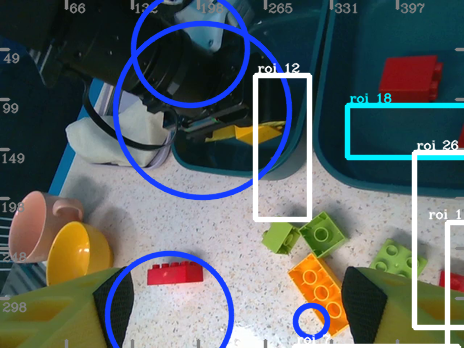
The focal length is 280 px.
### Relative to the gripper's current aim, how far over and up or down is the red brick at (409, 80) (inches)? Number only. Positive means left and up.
(-5.9, 1.6)

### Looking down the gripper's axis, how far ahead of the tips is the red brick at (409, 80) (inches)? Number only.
7.3

